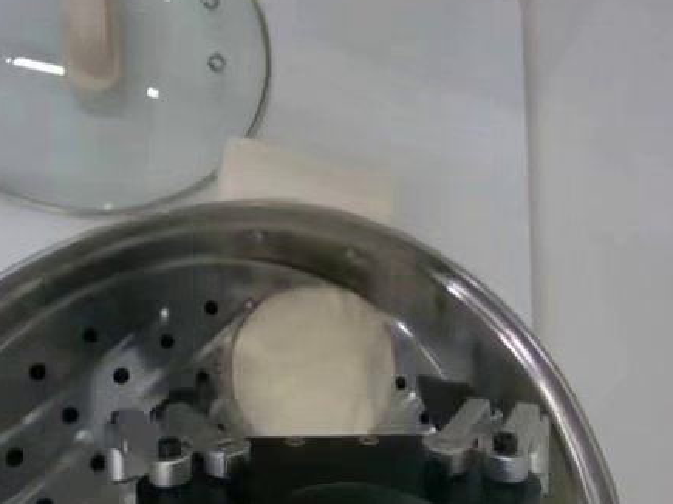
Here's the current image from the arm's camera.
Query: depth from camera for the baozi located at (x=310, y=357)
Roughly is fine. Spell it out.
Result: two hundred forty-three millimetres
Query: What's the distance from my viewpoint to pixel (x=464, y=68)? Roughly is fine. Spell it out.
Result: five hundred eight millimetres
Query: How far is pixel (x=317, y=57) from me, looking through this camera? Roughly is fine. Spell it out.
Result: four hundred sixty-four millimetres
